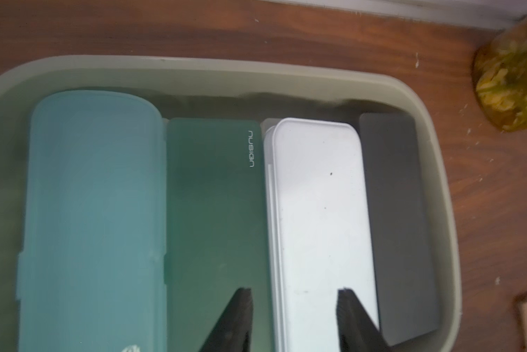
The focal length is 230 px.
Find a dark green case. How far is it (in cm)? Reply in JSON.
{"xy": [216, 208], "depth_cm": 17.0}
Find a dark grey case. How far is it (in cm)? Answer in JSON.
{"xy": [409, 307], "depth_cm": 21.9}
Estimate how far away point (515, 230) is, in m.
0.366
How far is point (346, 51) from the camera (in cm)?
29.8
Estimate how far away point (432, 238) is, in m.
0.241
